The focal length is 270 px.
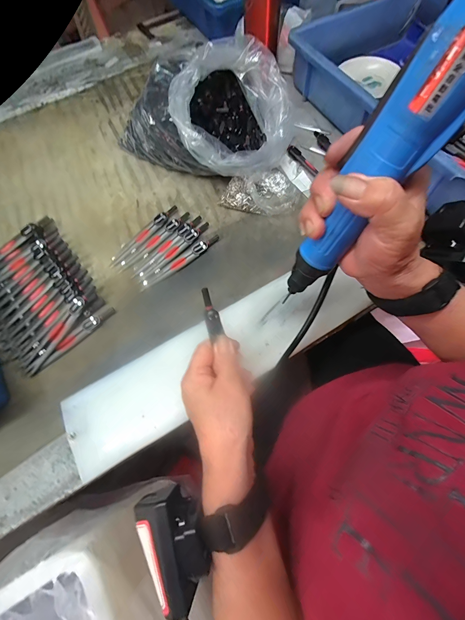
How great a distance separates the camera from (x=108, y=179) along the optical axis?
0.457 metres

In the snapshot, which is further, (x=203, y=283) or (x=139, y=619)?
(x=203, y=283)

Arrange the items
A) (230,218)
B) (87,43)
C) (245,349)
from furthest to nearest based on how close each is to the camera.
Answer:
1. (87,43)
2. (230,218)
3. (245,349)

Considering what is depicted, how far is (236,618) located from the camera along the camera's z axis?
174 millimetres

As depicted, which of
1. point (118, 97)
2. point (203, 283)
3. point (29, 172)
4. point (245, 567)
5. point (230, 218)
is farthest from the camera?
point (118, 97)

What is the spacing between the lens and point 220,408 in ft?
0.696

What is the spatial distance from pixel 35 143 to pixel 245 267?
46.8cm

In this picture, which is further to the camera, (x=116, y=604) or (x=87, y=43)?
(x=87, y=43)

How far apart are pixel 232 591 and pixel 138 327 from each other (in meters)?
0.269

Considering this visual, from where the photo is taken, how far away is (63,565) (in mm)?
189

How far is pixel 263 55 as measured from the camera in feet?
1.281

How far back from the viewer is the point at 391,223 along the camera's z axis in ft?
0.535

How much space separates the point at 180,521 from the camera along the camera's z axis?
18.9cm

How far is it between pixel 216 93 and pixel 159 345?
0.405 metres

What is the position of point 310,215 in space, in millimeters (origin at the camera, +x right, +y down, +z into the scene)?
(58, -70, 201)

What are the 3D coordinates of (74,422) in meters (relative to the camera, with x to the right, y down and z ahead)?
(-0.177, 0.126, 0.304)

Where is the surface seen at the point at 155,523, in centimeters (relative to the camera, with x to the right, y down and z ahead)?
(-5.3, 14.7, 18.7)

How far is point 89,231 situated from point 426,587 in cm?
49.7

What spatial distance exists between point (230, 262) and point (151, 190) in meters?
0.193

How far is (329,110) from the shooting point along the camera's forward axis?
0.461 meters

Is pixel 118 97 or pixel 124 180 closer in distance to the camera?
pixel 124 180

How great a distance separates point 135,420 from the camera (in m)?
0.304

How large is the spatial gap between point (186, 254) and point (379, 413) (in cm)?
29.4
